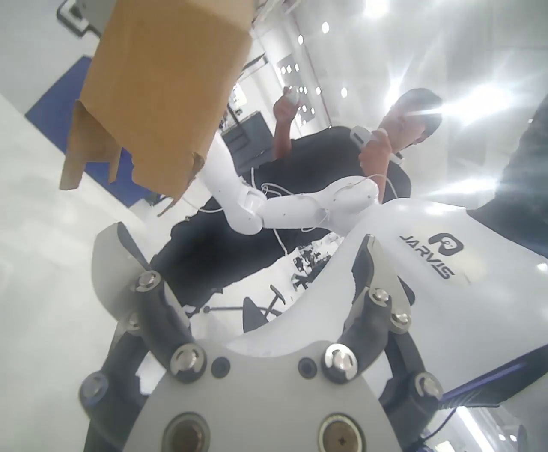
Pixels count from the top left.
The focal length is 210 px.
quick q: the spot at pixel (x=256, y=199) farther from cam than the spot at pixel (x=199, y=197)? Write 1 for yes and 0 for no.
0
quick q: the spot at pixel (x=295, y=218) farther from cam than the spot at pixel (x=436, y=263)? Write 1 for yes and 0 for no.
1
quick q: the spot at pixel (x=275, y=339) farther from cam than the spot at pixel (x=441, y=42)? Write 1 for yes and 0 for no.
0
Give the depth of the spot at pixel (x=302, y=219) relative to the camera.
approx. 0.536 meters
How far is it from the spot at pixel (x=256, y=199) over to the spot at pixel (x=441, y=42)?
approx. 4.690 meters
